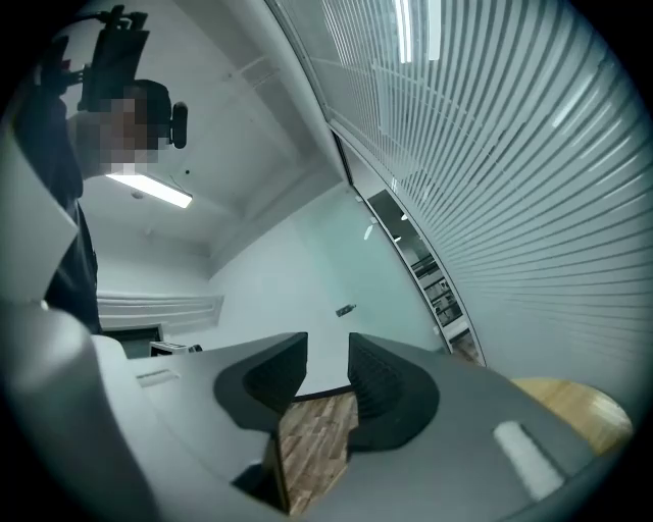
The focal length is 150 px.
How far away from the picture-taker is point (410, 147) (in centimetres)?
45.8

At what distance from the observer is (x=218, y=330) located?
2376mm

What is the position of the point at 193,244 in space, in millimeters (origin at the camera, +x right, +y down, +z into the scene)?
(-2783, -296, 2588)

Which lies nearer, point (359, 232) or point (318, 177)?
point (359, 232)

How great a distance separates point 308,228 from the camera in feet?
6.56

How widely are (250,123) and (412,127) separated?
2157 mm

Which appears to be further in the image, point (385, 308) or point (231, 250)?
point (231, 250)

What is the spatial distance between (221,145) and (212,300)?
8.262ft

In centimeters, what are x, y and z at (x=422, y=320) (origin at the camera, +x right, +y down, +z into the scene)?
(100.3, 65.6, 140.1)

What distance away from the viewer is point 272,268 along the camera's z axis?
6.922 ft

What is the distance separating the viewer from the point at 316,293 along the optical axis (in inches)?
71.77

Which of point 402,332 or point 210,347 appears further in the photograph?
point 210,347

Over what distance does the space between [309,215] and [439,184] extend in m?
1.74

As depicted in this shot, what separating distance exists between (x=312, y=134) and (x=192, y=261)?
10.276 feet

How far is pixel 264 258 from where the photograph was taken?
2195 millimetres

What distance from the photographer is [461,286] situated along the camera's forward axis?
1.929 feet

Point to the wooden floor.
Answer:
[311, 449]

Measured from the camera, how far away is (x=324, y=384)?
160.1 cm
